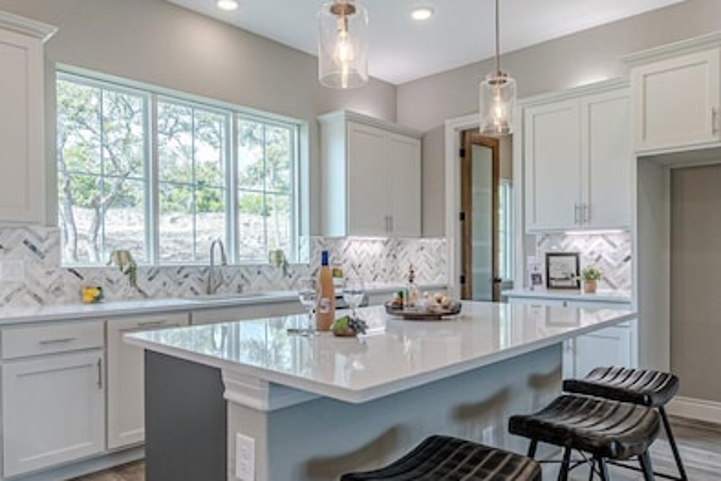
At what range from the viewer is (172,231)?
4.04 metres

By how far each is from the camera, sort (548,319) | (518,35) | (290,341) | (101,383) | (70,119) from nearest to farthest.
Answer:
(290,341), (548,319), (101,383), (70,119), (518,35)

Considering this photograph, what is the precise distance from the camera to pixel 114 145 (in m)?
3.76

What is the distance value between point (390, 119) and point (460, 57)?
3.41 ft

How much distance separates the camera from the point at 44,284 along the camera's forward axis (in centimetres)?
329

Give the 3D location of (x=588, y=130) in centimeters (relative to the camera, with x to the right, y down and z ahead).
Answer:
(174, -83, 426)

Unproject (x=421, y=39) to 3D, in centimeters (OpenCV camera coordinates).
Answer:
(52, -173, 477)

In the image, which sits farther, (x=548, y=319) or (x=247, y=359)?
(x=548, y=319)

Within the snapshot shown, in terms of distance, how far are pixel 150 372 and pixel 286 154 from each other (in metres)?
3.20

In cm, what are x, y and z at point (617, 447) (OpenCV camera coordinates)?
(81, 66, 172)

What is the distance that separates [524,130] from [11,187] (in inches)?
147

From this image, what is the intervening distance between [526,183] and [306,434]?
353 cm

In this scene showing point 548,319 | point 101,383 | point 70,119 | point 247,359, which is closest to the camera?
point 247,359

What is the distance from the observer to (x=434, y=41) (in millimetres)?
4820

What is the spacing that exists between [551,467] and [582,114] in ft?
8.76

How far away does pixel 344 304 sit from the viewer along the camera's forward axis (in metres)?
2.41

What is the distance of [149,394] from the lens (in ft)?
6.62

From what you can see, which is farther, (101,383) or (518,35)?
(518,35)

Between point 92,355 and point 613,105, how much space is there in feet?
12.9

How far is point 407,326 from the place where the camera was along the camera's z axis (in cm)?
232

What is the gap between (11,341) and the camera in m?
2.65

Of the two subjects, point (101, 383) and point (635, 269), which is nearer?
point (101, 383)

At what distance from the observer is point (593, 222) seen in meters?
4.22
